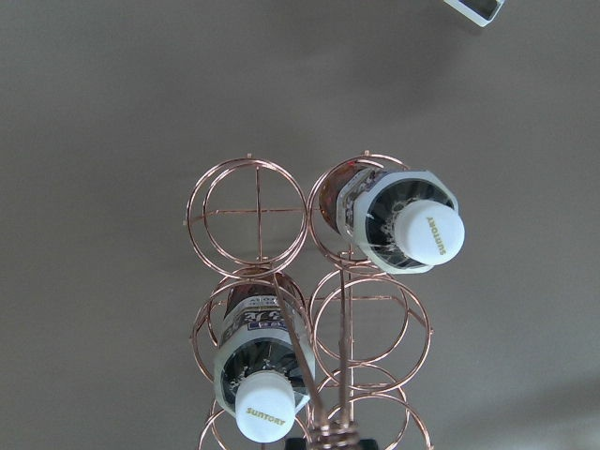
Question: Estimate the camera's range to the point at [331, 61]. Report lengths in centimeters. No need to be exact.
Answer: approx. 48 centimeters

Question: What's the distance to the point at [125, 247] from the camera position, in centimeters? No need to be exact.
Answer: approx. 48 centimeters

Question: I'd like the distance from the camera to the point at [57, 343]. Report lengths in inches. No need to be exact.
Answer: approx. 19 inches

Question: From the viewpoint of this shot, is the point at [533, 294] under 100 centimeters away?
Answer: yes

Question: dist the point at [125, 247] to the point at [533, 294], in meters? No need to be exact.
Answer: approx. 0.49 meters

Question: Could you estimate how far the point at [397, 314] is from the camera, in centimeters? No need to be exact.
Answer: approx. 52 centimeters

